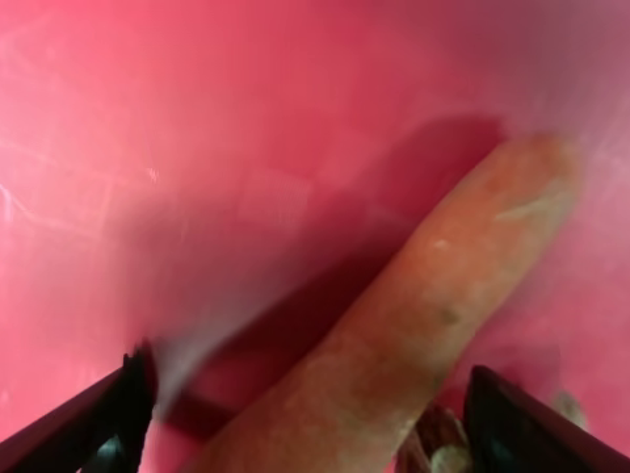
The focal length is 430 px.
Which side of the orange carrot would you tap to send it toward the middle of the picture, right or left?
right

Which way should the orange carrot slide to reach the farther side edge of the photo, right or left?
left

